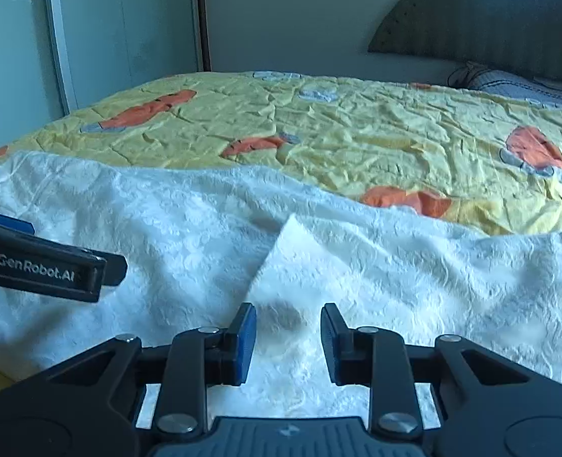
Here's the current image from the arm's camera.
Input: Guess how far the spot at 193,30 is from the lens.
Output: 148.8 cm
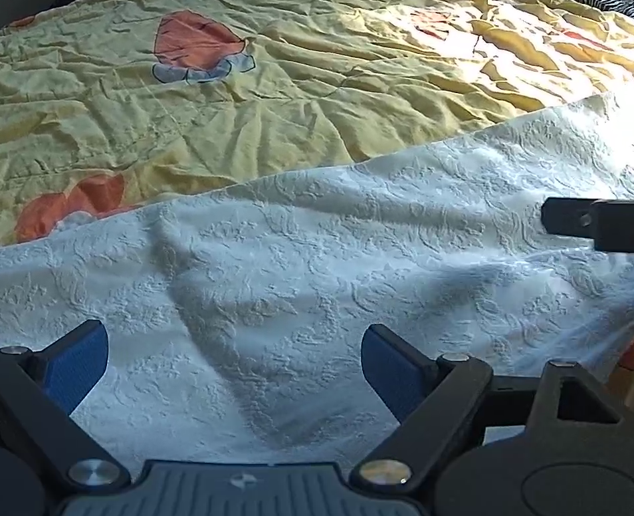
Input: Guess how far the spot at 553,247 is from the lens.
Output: 25.5 cm
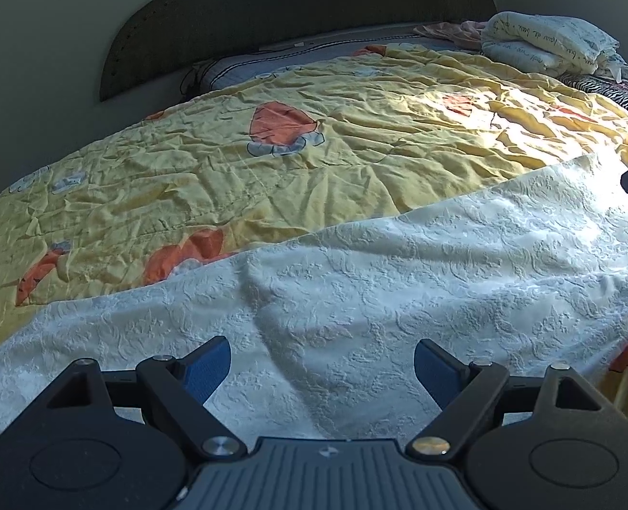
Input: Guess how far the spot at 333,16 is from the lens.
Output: 131.4 cm
